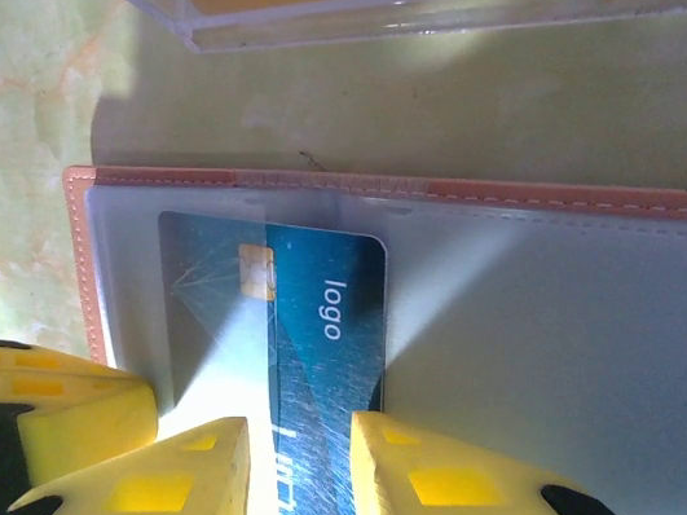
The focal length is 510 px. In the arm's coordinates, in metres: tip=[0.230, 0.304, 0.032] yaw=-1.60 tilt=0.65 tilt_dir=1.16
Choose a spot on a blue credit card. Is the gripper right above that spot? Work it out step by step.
Blue credit card: at (320, 280)
Spot straight below the gripper: (324, 418)
Offset right in the picture ≈ -0.001 m
Offset up in the picture ≈ 0.028 m
Picture right, in the arm's axes = (cos(yaw), sin(yaw)) = (cos(-1.60), sin(-1.60)) = (-0.029, -1.000)
Picture up, in the arm's axes = (-sin(yaw), cos(yaw)) = (1.000, -0.029)
Move = offset right × picture right + offset up × picture up = -0.001 × (-0.029, -1.000) + 0.028 × (1.000, -0.029) = (0.028, 0.000) m
Goal = tip + move = (0.230, 0.304) + (0.028, 0.000) = (0.258, 0.304) m
Distance to move = √(0.028² + 0.000²) = 0.028 m
Lined up (within 0.02 m)? 0.028 ≥ 0.02, so no
